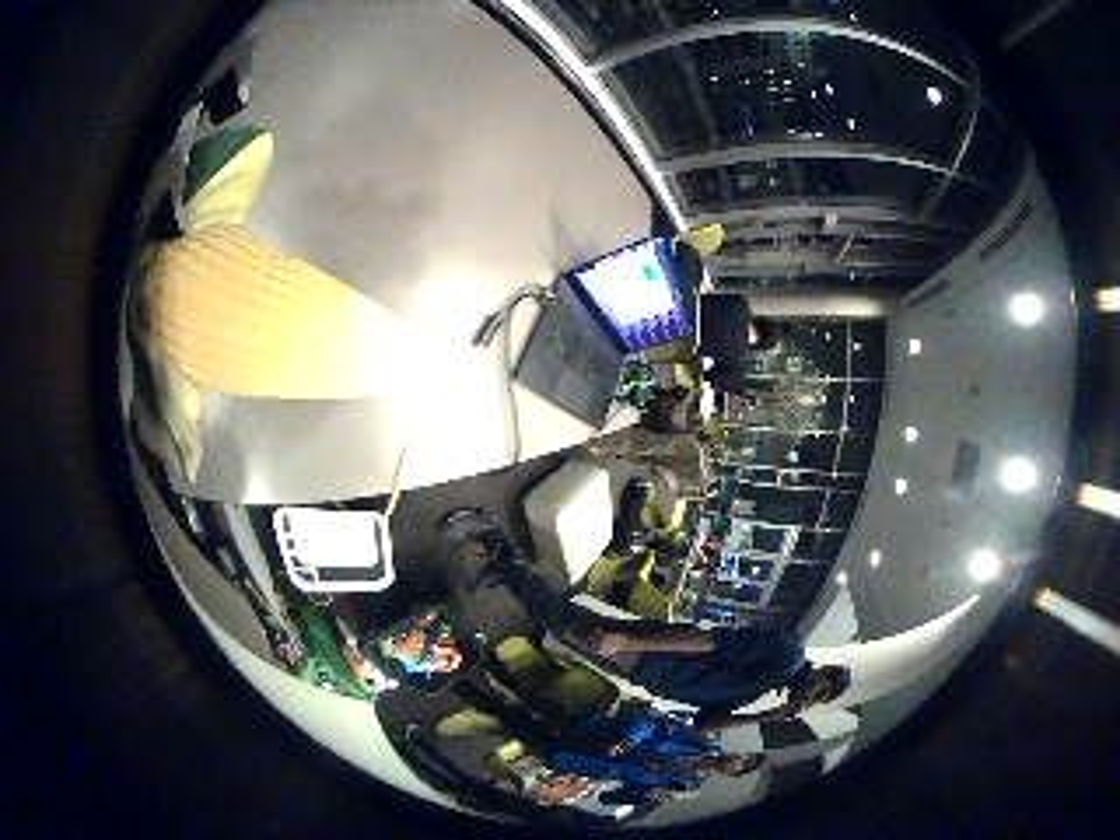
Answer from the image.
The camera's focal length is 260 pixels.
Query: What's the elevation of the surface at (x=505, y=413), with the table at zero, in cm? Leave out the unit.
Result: 0.0
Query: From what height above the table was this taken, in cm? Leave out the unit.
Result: 37.3
